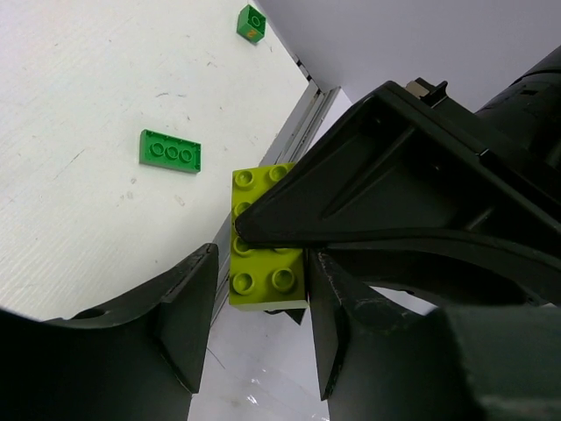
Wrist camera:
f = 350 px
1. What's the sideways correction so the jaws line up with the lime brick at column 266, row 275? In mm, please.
2 right
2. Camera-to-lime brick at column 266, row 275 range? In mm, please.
138
